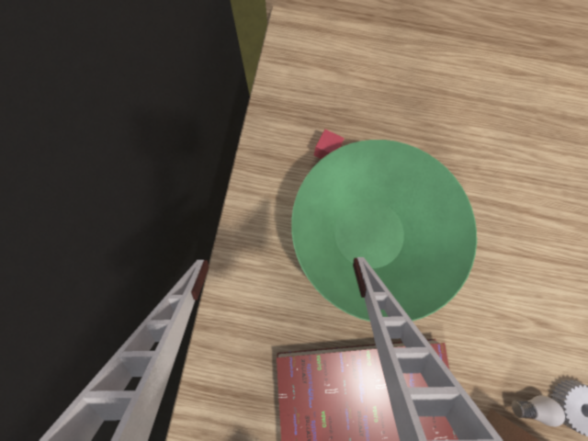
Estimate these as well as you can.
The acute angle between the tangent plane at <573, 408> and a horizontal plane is 0 deg.
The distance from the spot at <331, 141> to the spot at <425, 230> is 0.167 metres.
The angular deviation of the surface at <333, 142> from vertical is 90 deg.
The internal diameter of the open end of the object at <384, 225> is 0.206 metres.
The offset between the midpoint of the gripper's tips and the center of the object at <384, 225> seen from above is 0.123 metres.
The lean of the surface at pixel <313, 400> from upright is 90 deg.
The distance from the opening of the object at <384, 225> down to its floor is 0.057 metres.
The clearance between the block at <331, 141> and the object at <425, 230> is 0.026 metres.
